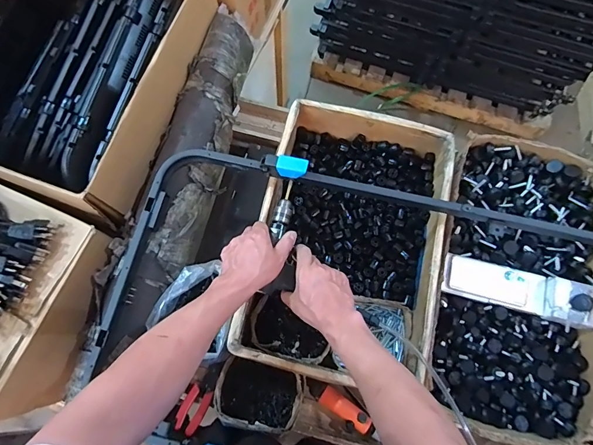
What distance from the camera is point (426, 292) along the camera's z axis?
2.273 ft

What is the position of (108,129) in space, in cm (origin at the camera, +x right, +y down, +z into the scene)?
(-34.9, -17.3, 69.3)

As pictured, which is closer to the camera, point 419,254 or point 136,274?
point 136,274

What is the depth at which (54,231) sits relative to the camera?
0.630m

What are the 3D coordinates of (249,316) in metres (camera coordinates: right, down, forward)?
(-0.094, 0.187, 0.742)

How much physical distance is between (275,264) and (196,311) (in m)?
0.147

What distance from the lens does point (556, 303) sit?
2.457ft

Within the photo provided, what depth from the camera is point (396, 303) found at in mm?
761

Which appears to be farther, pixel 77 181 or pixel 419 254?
pixel 419 254

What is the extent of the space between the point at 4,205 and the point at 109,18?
1.306 feet

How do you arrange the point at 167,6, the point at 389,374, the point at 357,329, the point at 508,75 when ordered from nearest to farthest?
the point at 389,374
the point at 357,329
the point at 167,6
the point at 508,75

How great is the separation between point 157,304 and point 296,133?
476mm

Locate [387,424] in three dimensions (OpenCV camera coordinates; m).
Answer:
(0.109, 0.241, 0.444)

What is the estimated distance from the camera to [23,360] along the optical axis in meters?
0.589

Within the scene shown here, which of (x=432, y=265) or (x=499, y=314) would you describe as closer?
(x=432, y=265)

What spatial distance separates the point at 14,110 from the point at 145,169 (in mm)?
338

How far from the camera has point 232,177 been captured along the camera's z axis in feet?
3.244

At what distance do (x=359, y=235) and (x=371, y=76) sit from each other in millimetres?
1130

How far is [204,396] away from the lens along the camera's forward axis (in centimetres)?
78.2

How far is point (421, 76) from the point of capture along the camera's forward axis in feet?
5.362

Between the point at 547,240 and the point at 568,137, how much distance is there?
1.332 meters

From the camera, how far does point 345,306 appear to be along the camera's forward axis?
0.576 m

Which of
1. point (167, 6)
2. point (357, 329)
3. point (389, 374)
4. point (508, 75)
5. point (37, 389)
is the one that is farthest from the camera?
point (508, 75)
